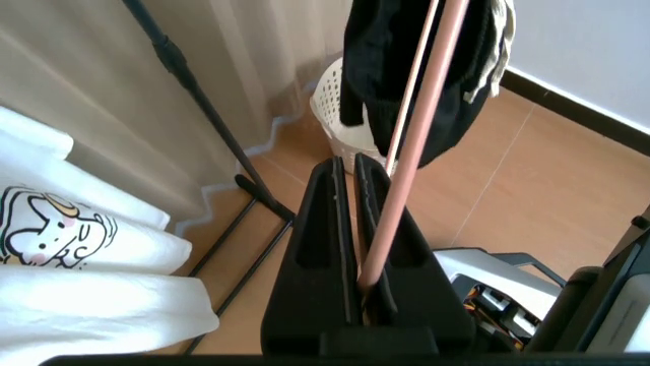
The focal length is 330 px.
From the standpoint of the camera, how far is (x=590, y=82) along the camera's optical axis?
1.17 metres

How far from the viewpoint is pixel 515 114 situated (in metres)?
1.36

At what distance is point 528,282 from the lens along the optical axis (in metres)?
0.80

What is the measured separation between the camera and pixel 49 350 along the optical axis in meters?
0.36

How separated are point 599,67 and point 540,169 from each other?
1.241 feet

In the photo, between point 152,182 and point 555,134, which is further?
point 555,134

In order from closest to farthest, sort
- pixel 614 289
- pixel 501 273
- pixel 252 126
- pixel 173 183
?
pixel 614 289 < pixel 501 273 < pixel 173 183 < pixel 252 126

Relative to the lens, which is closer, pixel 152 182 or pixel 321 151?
pixel 152 182

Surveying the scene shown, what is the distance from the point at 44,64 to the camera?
0.60 meters

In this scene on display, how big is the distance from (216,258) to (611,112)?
1512 mm

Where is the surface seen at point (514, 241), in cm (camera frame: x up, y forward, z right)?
(-20.7, 116.0, 67.1)

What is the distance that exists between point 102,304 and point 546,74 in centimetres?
152.4

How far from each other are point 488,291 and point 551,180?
2.108 ft

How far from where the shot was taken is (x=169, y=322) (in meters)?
0.60

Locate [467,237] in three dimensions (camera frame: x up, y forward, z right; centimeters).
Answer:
(-19.6, 118.3, 51.6)

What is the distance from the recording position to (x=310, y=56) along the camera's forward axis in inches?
49.64

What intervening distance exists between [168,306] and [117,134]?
426 mm

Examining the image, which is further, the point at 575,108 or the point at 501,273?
the point at 575,108

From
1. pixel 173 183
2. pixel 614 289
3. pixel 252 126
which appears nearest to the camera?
pixel 614 289

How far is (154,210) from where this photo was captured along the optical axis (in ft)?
2.92

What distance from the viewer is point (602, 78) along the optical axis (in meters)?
1.13

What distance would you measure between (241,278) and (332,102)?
68.5cm

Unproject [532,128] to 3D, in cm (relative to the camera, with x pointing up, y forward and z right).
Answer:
(21.4, 132.7, 84.0)
